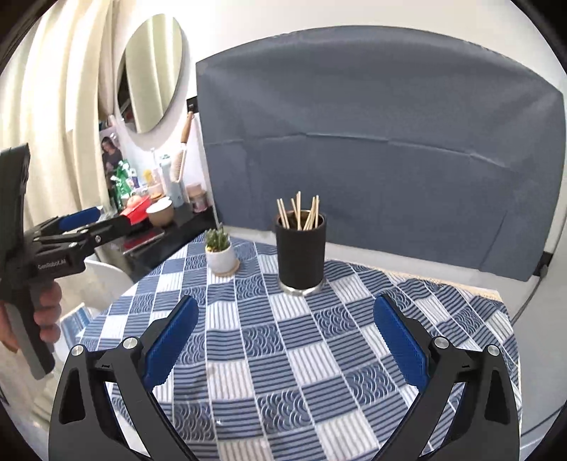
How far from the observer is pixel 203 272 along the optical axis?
554mm

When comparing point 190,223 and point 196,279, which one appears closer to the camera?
point 196,279

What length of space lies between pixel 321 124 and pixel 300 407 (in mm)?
573

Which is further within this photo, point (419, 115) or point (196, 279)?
point (196, 279)

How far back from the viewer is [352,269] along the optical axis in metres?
0.524

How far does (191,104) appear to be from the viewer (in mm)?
606

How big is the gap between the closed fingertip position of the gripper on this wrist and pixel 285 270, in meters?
0.334

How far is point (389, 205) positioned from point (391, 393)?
1.365ft

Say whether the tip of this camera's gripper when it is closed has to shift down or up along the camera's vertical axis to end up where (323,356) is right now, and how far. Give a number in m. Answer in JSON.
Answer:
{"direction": "down", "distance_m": 0.172}

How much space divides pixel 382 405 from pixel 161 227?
0.765 meters

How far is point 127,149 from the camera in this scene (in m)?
0.871

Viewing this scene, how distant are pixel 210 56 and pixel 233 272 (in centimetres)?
66.8

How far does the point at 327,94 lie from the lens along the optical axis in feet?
1.402

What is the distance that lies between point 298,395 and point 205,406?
0.149 meters

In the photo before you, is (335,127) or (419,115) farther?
(335,127)

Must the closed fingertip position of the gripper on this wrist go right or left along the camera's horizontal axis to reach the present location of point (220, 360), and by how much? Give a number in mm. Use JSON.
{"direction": "left", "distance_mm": 111}

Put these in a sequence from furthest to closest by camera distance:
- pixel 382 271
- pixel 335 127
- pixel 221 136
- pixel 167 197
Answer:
pixel 167 197
pixel 221 136
pixel 382 271
pixel 335 127

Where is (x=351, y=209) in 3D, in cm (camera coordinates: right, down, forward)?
(17.9, -6.9, 54.6)

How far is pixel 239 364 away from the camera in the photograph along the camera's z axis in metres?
0.326

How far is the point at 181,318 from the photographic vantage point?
0.093 meters

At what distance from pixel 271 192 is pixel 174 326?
0.577 metres

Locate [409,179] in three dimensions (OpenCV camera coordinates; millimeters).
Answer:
(295, -132, 436)

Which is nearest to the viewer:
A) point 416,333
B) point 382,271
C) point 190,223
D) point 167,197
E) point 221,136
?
point 416,333

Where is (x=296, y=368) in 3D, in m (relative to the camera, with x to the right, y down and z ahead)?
(0.023, 0.220, 0.317)

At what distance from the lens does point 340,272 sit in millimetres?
523

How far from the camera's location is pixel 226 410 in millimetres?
246

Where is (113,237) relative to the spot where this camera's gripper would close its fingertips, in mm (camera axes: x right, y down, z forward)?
(-138, -36, 9)
